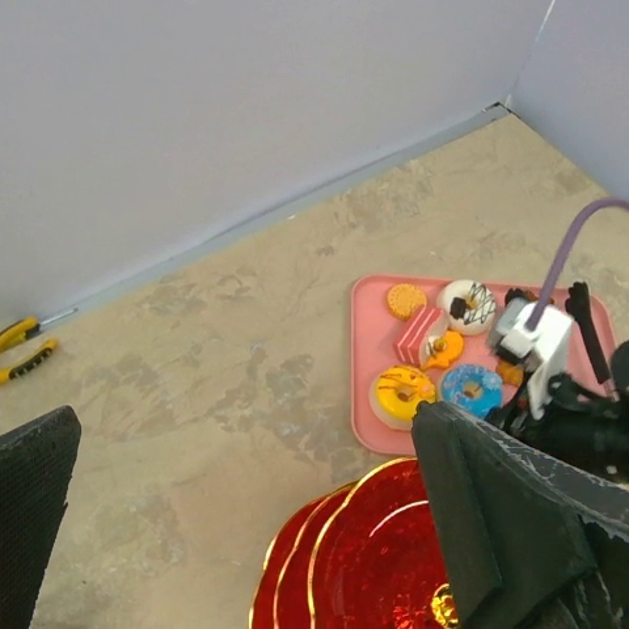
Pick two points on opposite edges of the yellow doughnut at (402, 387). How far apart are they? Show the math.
True span ~ 6.6 cm
Opposite edges: (379, 418), (421, 372)
Span in pixels = sqrt((421 - 379)**2 + (418 - 372)**2) = 62 px
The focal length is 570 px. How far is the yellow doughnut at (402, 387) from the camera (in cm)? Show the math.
Distance from the camera = focal length * true span / span in pixels = 570 * 6.6 / 62 = 60.7 cm
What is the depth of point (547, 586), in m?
0.08
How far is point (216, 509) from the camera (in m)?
0.54
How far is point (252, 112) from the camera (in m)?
0.62
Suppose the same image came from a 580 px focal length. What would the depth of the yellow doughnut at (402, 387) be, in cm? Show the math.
Distance from the camera = focal length * true span / span in pixels = 580 * 6.6 / 62 = 61.7 cm
